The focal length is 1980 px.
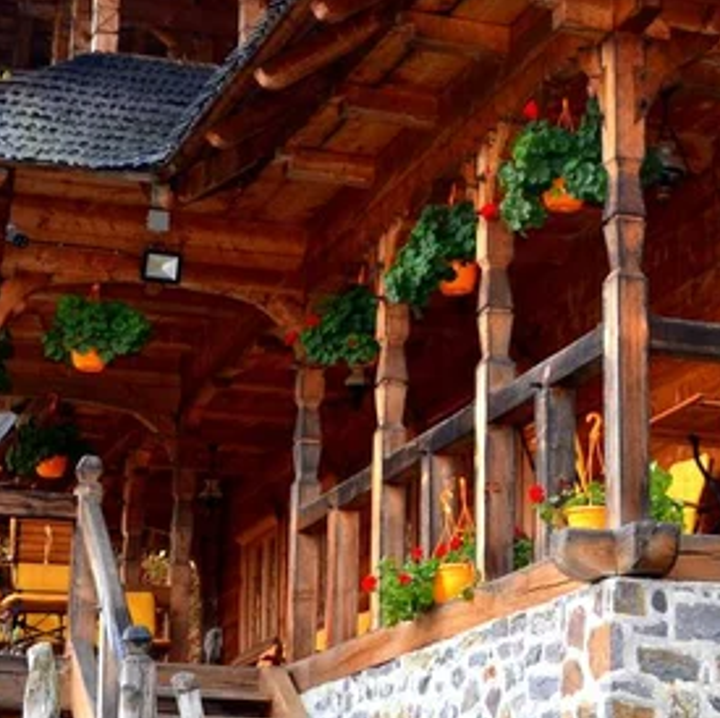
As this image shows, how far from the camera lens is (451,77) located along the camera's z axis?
10.9m

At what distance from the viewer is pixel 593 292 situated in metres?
13.3

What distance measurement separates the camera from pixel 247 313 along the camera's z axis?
14.3 m

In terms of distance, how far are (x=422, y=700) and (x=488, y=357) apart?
177 centimetres

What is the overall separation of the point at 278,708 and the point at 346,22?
4357 millimetres

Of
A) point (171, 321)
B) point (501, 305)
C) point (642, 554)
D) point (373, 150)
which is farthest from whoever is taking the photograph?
point (171, 321)

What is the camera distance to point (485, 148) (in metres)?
10.3

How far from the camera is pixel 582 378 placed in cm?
921

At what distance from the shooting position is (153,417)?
1606 centimetres

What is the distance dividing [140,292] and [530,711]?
21.3 feet

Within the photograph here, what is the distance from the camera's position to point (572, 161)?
923 cm

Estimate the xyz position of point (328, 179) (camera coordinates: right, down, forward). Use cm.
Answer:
(-19, -107, 1191)

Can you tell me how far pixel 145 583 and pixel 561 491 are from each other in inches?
396

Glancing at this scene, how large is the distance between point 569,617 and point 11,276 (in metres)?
5.16

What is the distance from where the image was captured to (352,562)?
469 inches

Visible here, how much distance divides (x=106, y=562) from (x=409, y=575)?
5.33 feet

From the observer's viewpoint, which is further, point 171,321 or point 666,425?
point 171,321

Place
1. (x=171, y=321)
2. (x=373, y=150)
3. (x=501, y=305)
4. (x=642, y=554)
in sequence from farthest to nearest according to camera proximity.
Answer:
(x=171, y=321)
(x=373, y=150)
(x=501, y=305)
(x=642, y=554)

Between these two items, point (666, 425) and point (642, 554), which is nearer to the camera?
point (642, 554)

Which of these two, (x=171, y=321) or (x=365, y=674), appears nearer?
(x=365, y=674)

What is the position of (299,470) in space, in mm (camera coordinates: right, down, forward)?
(-388, 716, 12730)

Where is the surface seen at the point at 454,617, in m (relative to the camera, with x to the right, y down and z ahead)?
(0.46, 1.27, 9.73)

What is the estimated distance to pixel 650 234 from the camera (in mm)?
12721
